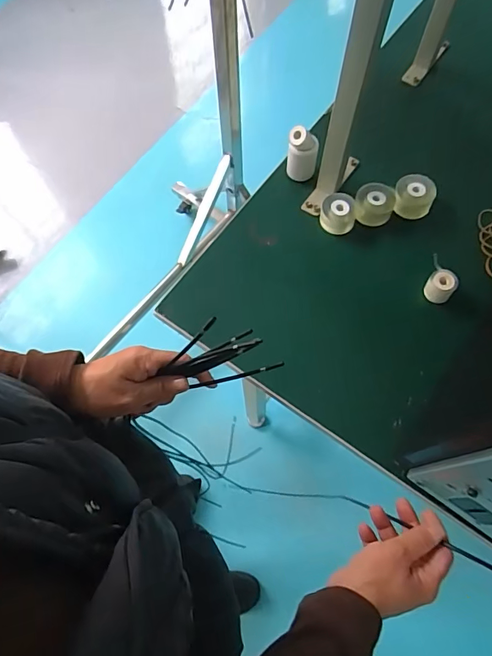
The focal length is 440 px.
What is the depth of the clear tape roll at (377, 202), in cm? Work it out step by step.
Opposite edges: (375, 182), (375, 227)
True size ≈ 6.6 cm
Size in pixels = 227 − 182 = 45 px
Depth = focal length × true size ÷ size in pixels = 440 × 6.6 ÷ 45 = 64.5 cm
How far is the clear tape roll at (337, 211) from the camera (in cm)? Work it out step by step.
Opposite edges: (337, 192), (337, 236)
True size ≈ 6.3 cm
Size in pixels = 236 − 192 = 44 px
Depth = focal length × true size ÷ size in pixels = 440 × 6.3 ÷ 44 = 63.0 cm
